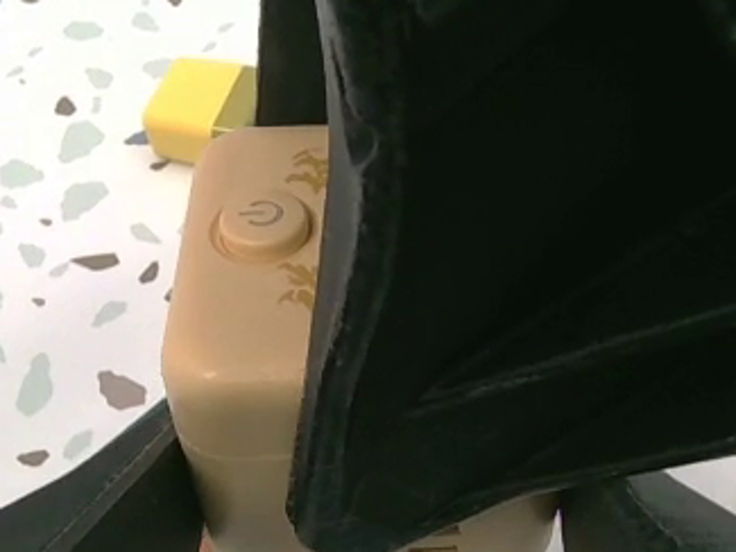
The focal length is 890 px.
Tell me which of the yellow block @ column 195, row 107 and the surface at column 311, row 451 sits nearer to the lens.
surface at column 311, row 451
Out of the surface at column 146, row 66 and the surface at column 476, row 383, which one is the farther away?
surface at column 146, row 66
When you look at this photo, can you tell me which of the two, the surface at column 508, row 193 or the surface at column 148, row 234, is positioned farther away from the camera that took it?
surface at column 148, row 234
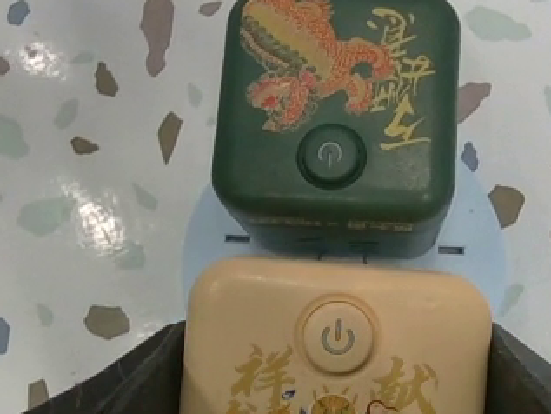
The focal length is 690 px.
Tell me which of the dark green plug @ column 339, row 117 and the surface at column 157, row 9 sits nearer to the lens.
dark green plug @ column 339, row 117
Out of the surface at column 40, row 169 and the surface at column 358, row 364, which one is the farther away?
surface at column 40, row 169
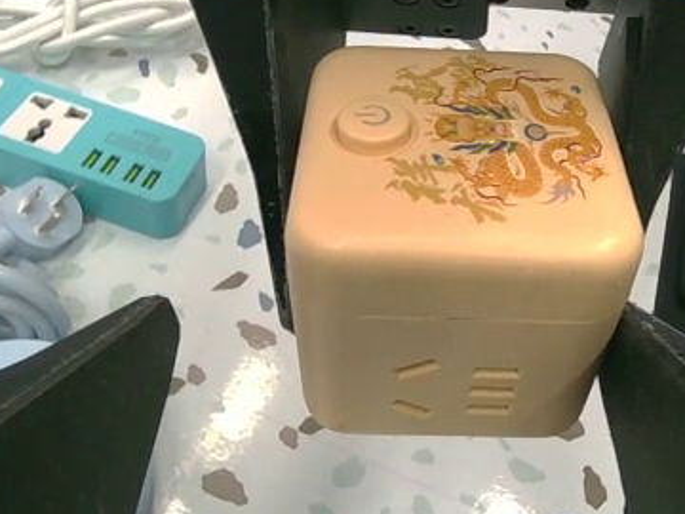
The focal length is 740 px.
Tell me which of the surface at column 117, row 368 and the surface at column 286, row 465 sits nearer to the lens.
surface at column 117, row 368
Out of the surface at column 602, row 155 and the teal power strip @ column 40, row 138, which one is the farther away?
teal power strip @ column 40, row 138
